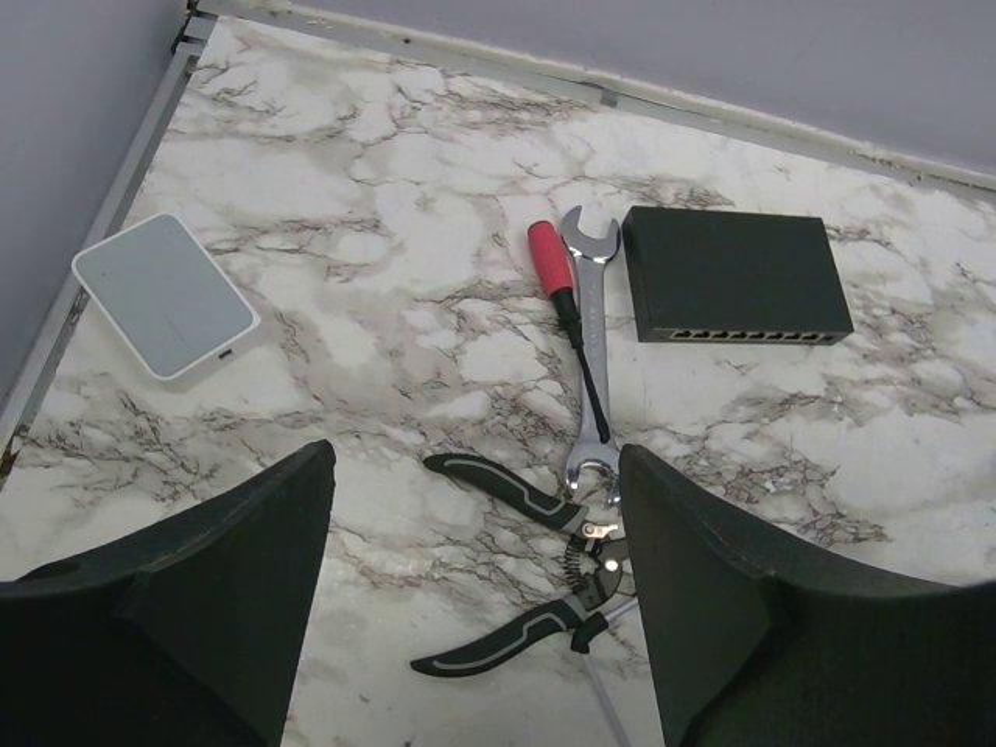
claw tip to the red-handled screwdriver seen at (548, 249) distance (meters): 0.307
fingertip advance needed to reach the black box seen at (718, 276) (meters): 0.256
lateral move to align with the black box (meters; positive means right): 0.161
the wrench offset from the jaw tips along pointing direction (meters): 0.278
